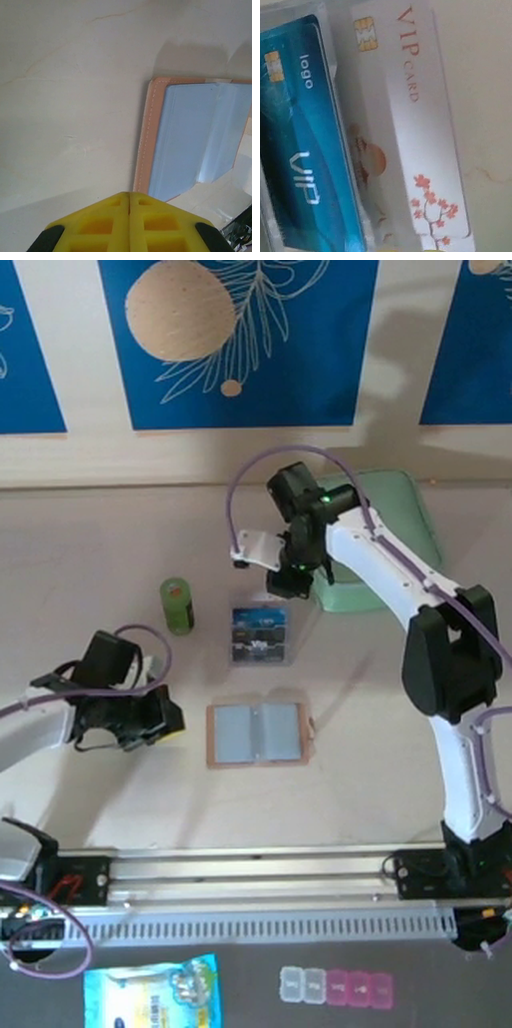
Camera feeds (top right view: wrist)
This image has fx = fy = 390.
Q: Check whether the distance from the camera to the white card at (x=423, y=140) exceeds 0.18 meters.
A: No.
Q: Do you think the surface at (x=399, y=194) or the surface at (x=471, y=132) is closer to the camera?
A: The surface at (x=399, y=194).
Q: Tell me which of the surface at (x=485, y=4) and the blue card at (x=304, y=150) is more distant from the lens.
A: The surface at (x=485, y=4).
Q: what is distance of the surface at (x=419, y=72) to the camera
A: 0.133 meters.
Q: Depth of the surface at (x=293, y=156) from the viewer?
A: 0.150 meters.
